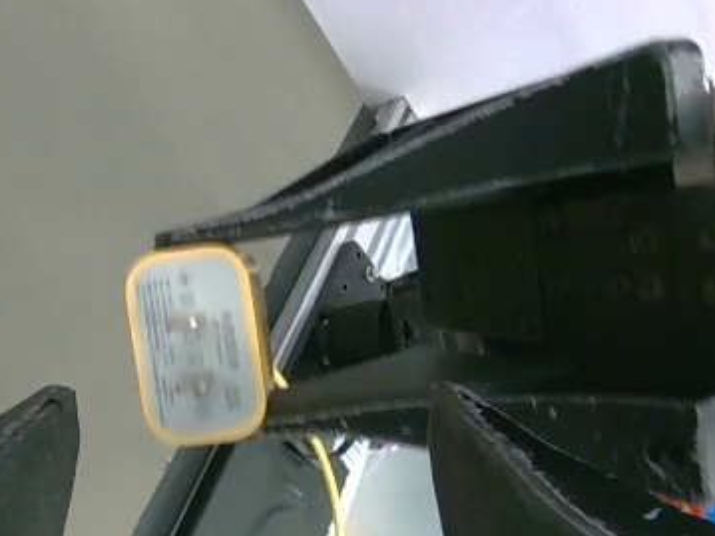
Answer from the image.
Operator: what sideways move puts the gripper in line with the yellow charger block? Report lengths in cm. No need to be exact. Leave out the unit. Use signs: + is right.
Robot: -1
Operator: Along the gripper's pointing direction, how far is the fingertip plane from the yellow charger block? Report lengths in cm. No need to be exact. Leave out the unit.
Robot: 3
